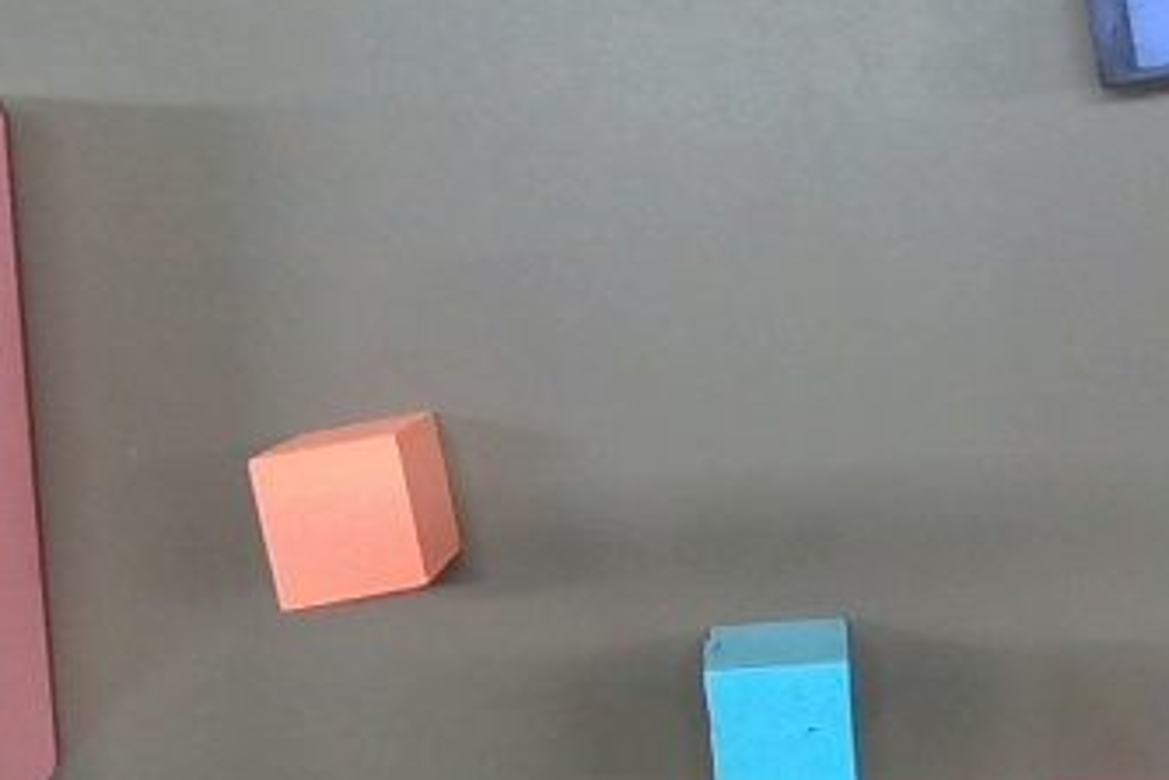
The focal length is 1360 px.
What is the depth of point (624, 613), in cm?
59.8
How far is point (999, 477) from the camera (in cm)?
59.2
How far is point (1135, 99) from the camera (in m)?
0.57
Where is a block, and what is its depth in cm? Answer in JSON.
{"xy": [355, 498], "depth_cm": 52.8}
